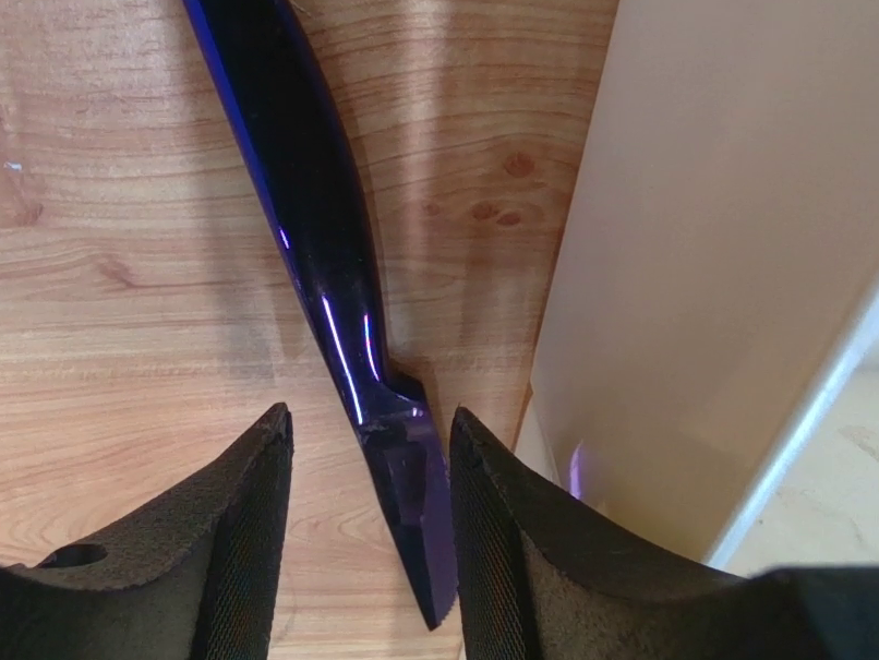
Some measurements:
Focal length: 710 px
How far is the blue-purple knife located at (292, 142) from my fingertips?
=> About 6.1 cm.
